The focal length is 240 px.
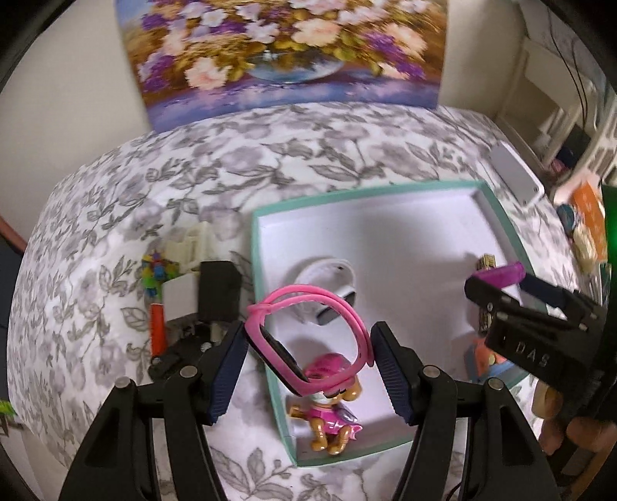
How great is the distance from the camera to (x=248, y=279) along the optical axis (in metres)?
0.222

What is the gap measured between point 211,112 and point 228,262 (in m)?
0.357

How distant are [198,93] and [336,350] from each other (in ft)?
1.545

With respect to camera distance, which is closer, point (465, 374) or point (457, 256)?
point (465, 374)

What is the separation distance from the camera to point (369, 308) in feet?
0.662

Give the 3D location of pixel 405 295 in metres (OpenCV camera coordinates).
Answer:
(0.090, 0.028, 0.205)

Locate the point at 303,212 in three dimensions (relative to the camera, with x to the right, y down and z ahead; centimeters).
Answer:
(-0.4, -5.3, 23.7)

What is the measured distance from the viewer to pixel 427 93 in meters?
0.326

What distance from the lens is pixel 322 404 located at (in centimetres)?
14.9

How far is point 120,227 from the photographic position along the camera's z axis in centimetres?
25.3

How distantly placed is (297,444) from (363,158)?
12.90 inches

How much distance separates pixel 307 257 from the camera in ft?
0.743

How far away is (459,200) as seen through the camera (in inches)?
9.84

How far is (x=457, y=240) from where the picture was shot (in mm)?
226

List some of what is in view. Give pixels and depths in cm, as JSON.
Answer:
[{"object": "pink rubber wristwatch", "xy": [308, 339], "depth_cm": 19.4}]

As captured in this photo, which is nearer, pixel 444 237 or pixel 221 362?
pixel 221 362

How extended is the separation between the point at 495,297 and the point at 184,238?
275 mm
